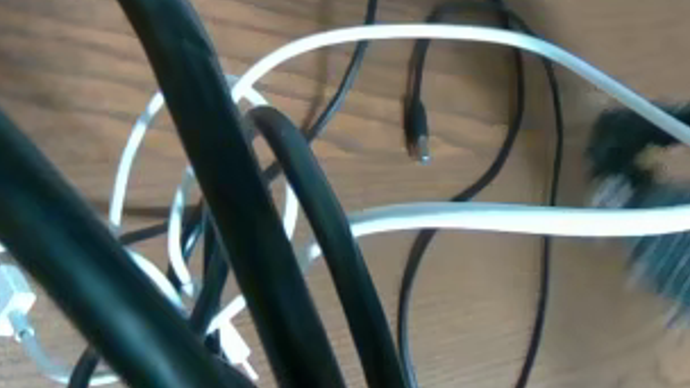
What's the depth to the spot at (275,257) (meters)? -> 0.070 m
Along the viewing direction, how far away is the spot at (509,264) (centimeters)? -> 48.8 cm
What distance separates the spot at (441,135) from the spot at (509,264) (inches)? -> 4.1 in
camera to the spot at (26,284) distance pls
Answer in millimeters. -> 285 mm
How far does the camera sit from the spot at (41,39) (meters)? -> 0.293 m
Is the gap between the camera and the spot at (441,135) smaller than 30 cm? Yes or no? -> No
